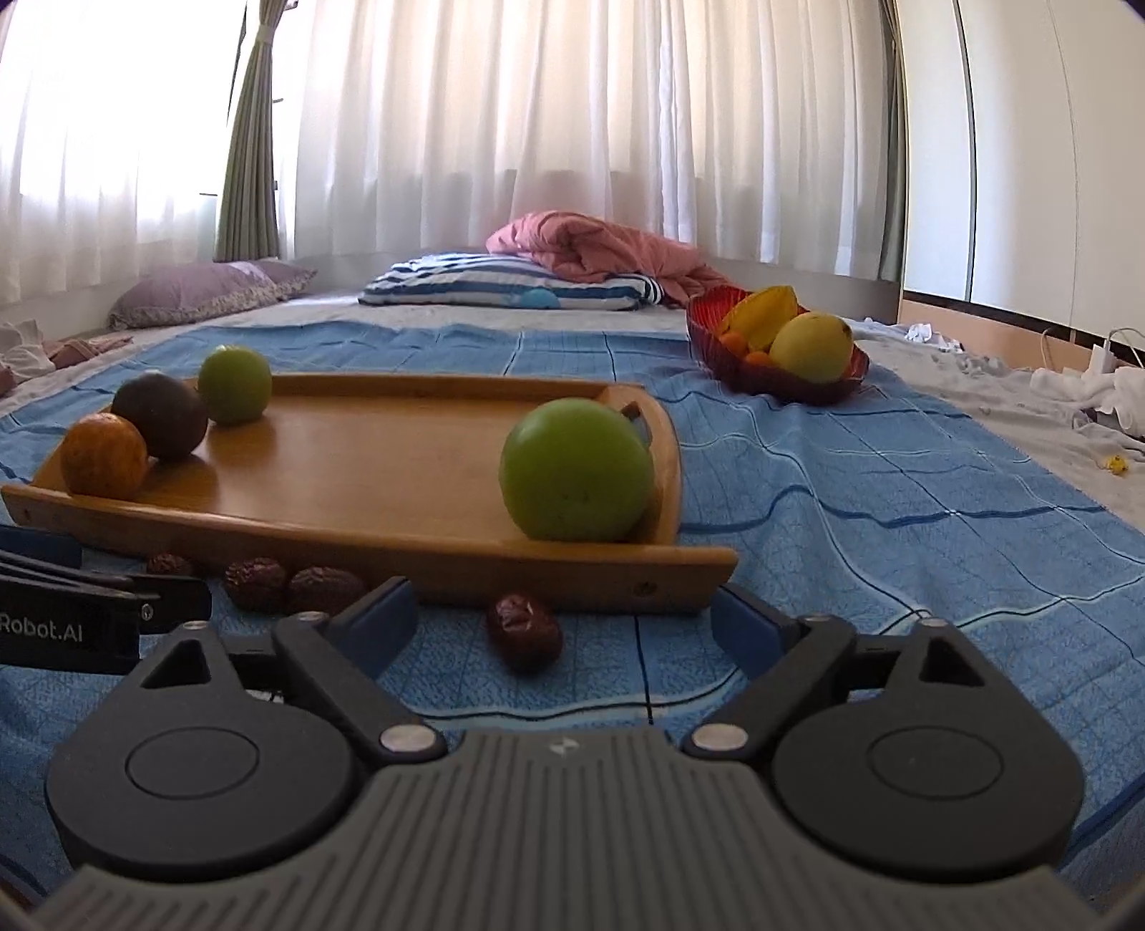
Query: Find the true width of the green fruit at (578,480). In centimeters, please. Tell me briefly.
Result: Somewhere near 5.6 centimetres.
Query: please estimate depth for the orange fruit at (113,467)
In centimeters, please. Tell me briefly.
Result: Depth: 18.7 centimetres.
